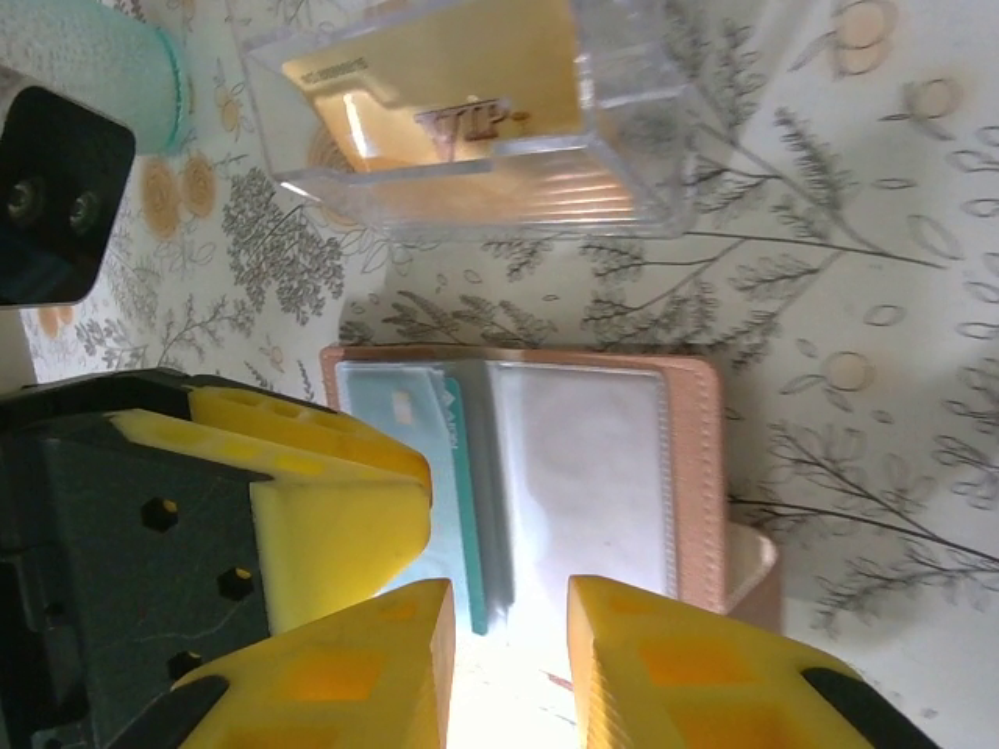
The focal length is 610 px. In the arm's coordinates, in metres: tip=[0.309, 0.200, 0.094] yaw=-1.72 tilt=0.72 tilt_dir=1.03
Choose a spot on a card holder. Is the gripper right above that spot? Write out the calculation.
Card holder: pixel (598, 479)
Spot straight below the gripper: (681, 484)
Gap right in the picture: about -0.023 m
Gap up in the picture: about -0.006 m
Picture right, in the arm's axes = (cos(yaw), sin(yaw)) = (cos(-1.72), sin(-1.72)) = (-0.149, -0.989)
Picture up, in the arm's axes = (-sin(yaw), cos(yaw)) = (0.989, -0.149)
Move = gap right * picture right + gap up * picture up = -0.023 * (-0.149, -0.989) + (-0.006) * (0.989, -0.149) = (-0.003, 0.024) m
Goal = tip + move = (0.309, 0.200) + (-0.003, 0.024) = (0.306, 0.224) m
Length of the move = sqrt((-0.003)^2 + 0.024^2) = 0.024 m
Lined up (within 0.02 m)? 0.024 >= 0.02, so no
